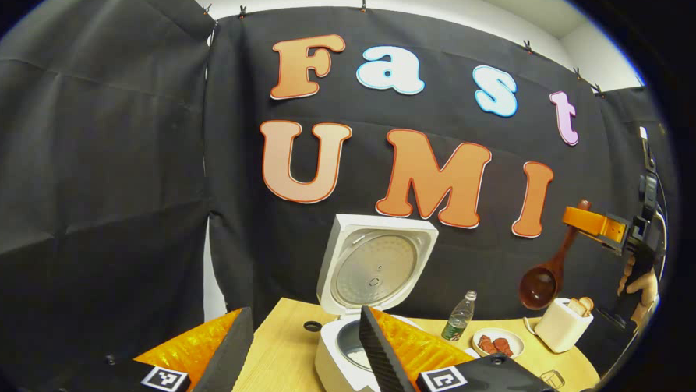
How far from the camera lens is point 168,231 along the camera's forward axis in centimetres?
63.5

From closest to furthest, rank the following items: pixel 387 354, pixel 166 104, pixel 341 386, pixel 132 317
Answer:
pixel 387 354
pixel 341 386
pixel 132 317
pixel 166 104

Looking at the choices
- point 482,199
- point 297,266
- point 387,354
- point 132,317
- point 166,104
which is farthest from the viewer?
point 297,266

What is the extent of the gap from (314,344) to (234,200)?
2.193ft

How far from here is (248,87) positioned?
33.53 inches

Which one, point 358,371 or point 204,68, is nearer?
point 358,371

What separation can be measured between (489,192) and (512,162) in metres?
0.17

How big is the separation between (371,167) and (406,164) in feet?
0.38

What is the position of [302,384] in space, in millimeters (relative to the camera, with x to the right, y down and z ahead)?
(-77, 469, 392)

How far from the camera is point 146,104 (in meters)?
0.49

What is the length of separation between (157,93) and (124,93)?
0.478 feet

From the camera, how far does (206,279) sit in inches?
35.32

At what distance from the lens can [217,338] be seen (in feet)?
0.29

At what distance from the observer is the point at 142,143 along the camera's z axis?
499 mm

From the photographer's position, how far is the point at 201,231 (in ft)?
2.77

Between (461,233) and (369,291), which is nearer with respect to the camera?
(369,291)

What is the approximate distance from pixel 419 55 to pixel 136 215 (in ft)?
3.61

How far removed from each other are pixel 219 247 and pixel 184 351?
0.96 meters

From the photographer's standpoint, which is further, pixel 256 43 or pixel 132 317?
pixel 256 43

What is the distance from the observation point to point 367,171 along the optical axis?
2.633 ft

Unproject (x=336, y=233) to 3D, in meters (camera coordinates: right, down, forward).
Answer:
(-0.020, 0.074, 0.430)

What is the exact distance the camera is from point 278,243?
2.996 feet

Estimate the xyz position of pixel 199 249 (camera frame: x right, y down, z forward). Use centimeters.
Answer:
(-58.3, 24.0, 84.2)
